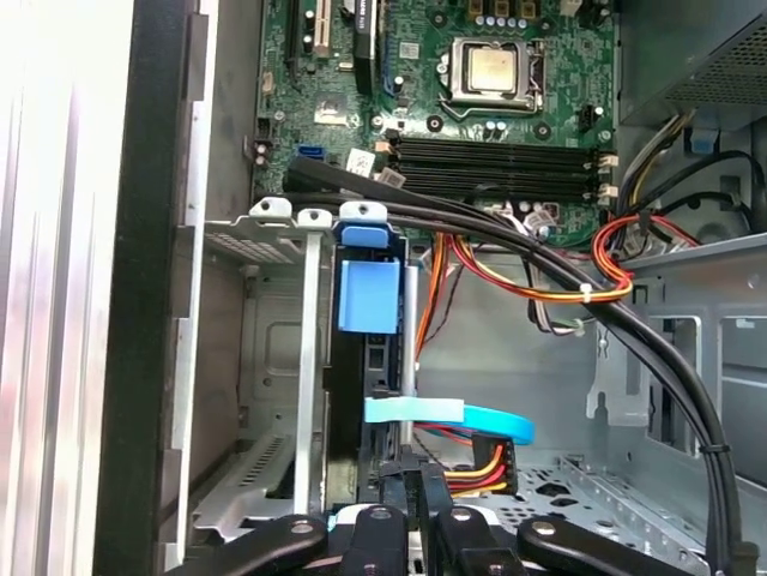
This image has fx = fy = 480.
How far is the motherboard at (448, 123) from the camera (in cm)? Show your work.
Actual size ~ 24.2 cm
Edge pixels: (258, 123), (611, 123)
Size in pixels = 611 - 258 = 353 px
Distance from the camera = focal length * actual size / size in pixels = 480 * 24.2 / 353 = 32.9 cm
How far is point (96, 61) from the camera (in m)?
0.33
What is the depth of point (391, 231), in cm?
17.7
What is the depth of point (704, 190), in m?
0.34
